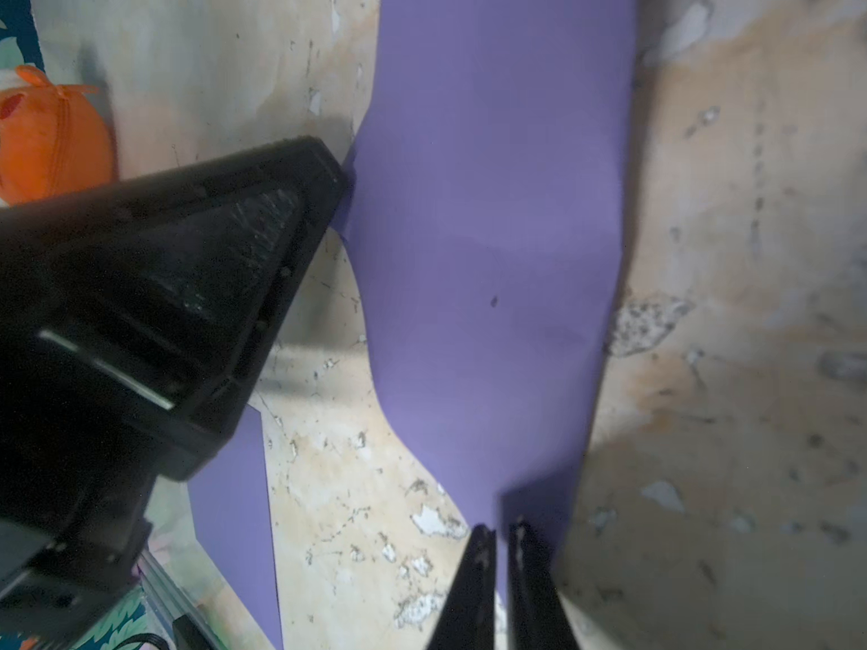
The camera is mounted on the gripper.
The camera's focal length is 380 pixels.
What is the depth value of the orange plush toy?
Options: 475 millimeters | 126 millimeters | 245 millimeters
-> 245 millimeters
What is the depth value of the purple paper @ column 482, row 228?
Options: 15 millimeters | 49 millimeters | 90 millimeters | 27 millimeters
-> 90 millimeters
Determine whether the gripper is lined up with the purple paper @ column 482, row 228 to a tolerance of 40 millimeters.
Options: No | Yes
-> No
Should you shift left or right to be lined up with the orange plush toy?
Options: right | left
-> left
